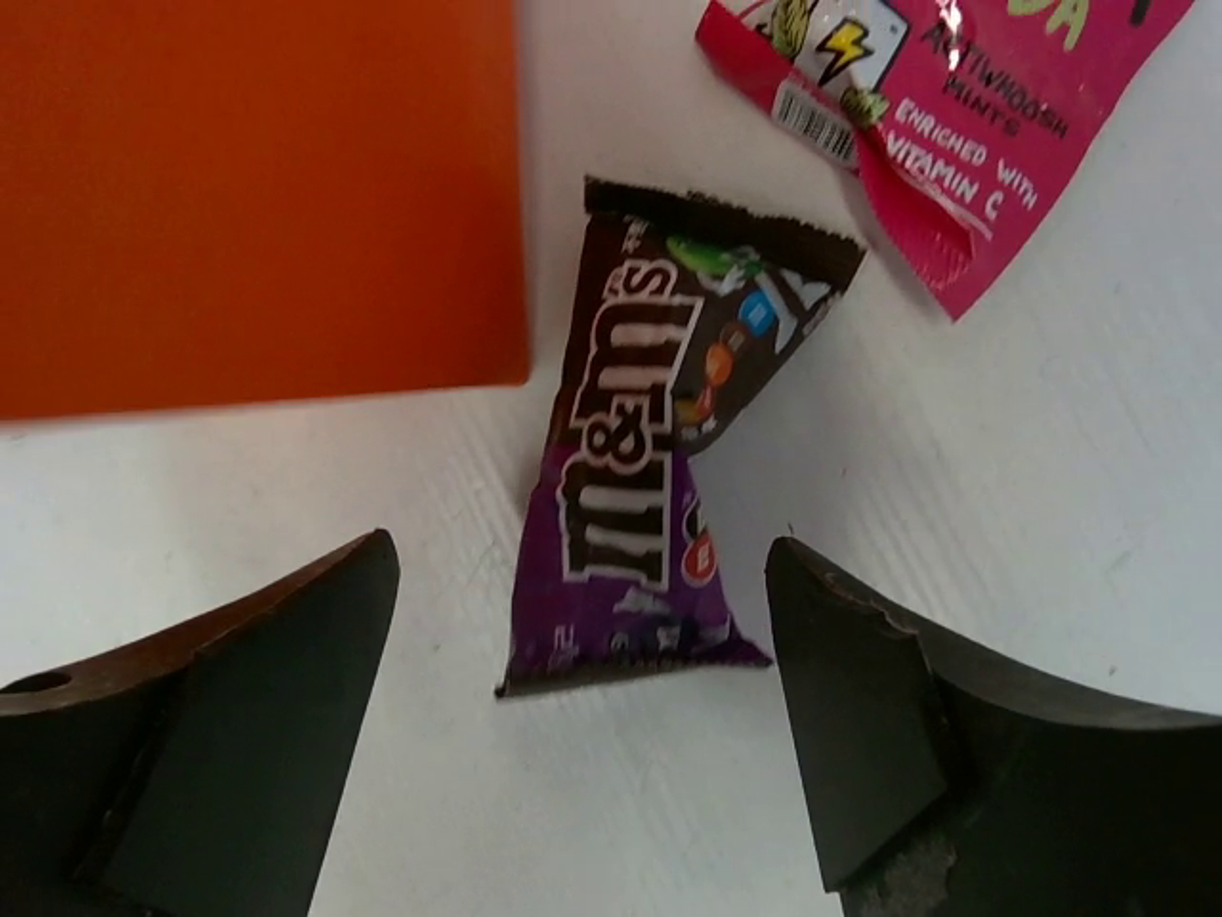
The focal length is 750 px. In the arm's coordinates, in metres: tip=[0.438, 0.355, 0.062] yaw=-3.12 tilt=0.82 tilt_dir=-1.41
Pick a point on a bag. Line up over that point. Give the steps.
Bag: at (627, 449)
Going straight down, the gripper lands at: (580, 553)
Gap right in the picture ≈ 0.009 m
Gap up in the picture ≈ 0.021 m
Picture right, in the arm's axes = (cos(yaw), sin(yaw)) = (cos(-3.12), sin(-3.12)) = (-1.000, -0.022)
Picture up, in the arm's axes = (-sin(yaw), cos(yaw)) = (0.022, -1.000)
Move = gap right × picture right + gap up × picture up = 0.009 × (-1.000, -0.022) + 0.021 × (0.022, -1.000) = (-0.009, -0.021) m
Target = tip + move = (0.438, 0.355) + (-0.009, -0.021) = (0.429, 0.334) m
Length of the move = √((-0.009)² + (-0.021)²) = 0.023 m
Lined up already (within 0.02 m)? 0.023 ≥ 0.02, so no
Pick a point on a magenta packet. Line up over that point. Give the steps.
Magenta packet: at (936, 115)
Going straight down, the gripper lands at: (580, 553)
Gap right in the picture ≈ 0.069 m
Gap up in the picture ≈ 0.088 m
Picture right, in the arm's axes = (cos(yaw), sin(yaw)) = (cos(-3.12), sin(-3.12)) = (-1.000, -0.022)
Picture up, in the arm's axes = (-sin(yaw), cos(yaw)) = (0.022, -1.000)
Move = gap right × picture right + gap up × picture up = 0.069 × (-1.000, -0.022) + 0.088 × (0.022, -1.000) = (-0.067, -0.090) m
Target = tip + move = (0.438, 0.355) + (-0.067, -0.090) = (0.371, 0.265) m
Length of the move = √((-0.067)² + (-0.090)²) = 0.112 m
Lined up already (within 0.02 m)? 0.112 ≥ 0.02, so no
